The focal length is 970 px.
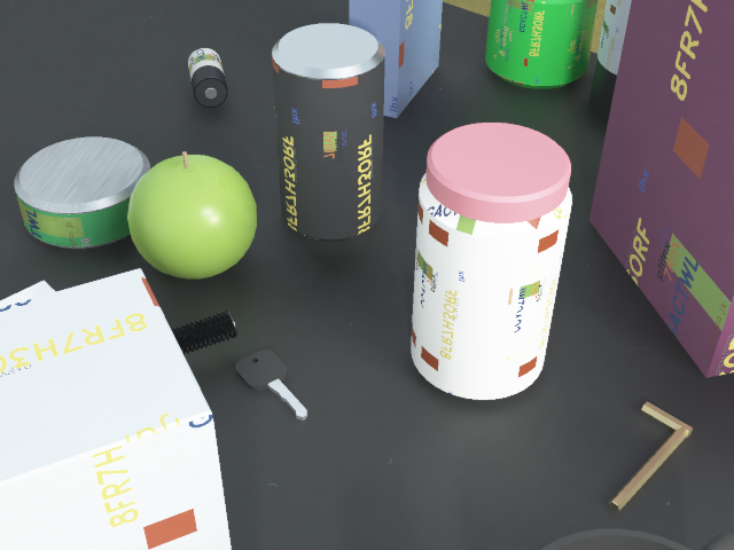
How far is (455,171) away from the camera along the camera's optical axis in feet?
1.461

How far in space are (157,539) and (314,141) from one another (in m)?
0.340

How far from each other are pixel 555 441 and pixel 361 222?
0.642 ft

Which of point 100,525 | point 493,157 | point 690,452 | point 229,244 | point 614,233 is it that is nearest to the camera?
point 100,525

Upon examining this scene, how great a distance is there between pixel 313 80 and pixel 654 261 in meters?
0.222

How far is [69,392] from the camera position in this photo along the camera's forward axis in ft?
0.819

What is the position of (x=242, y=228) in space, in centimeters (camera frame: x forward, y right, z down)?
(56.1, -7.2, -2.7)

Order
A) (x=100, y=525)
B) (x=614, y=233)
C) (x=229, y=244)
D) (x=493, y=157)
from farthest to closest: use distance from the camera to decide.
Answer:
(x=614, y=233) → (x=229, y=244) → (x=493, y=157) → (x=100, y=525)

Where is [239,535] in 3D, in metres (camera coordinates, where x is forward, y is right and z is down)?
(0.449, -0.059, 0.121)

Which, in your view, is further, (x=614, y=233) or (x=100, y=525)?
(x=614, y=233)

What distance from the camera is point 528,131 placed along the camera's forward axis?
0.473 meters

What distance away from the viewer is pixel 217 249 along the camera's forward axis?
0.554 meters

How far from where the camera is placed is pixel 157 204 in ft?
1.791

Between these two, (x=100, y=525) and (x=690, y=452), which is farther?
(x=690, y=452)

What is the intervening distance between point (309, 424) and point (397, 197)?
0.209 meters

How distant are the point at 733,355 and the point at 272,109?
391 millimetres

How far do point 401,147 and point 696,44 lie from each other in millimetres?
262

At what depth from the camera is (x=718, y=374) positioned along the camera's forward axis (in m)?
0.529

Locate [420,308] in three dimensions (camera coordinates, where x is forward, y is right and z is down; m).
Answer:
(0.497, 0.027, 0.017)

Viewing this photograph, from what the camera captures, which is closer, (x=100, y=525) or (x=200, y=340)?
(x=100, y=525)

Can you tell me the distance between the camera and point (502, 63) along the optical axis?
2.524 feet

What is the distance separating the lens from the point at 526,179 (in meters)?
0.441

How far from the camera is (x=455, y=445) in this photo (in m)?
0.492
